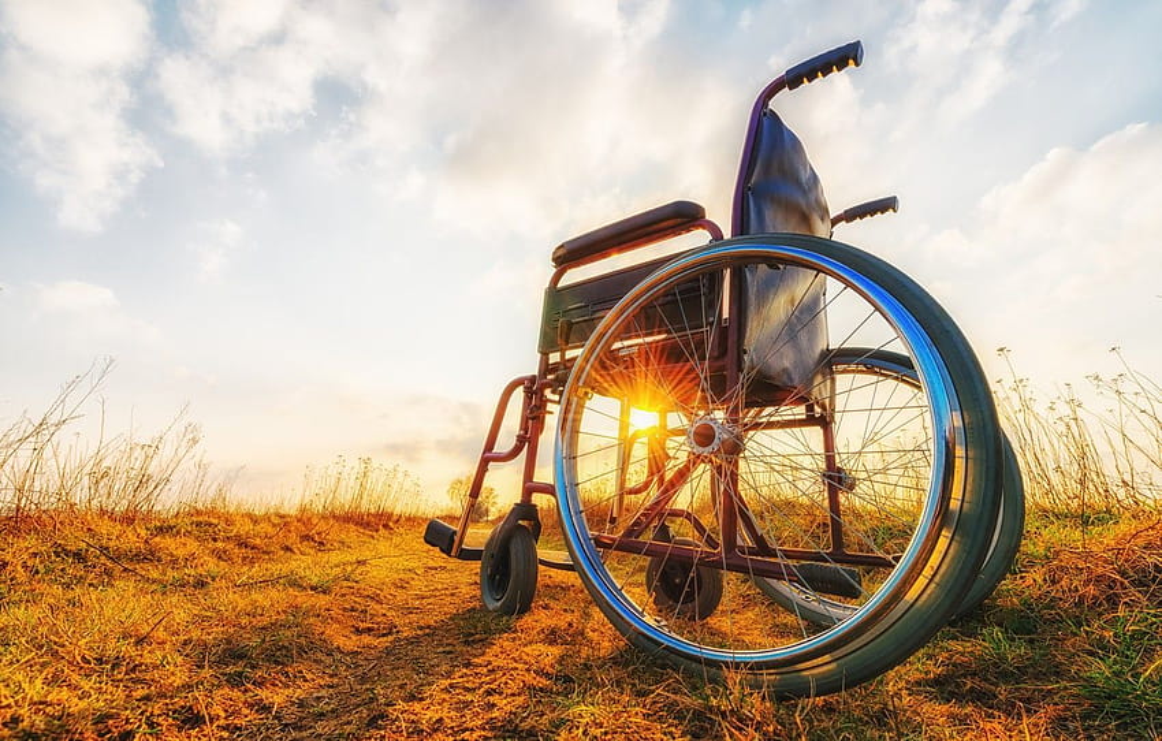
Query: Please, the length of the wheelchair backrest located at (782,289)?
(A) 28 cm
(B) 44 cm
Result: B
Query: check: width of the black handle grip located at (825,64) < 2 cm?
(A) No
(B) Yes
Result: A
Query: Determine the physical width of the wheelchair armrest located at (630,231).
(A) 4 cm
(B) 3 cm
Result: A
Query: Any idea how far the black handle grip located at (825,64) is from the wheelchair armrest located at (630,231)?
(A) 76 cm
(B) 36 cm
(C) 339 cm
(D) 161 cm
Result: B
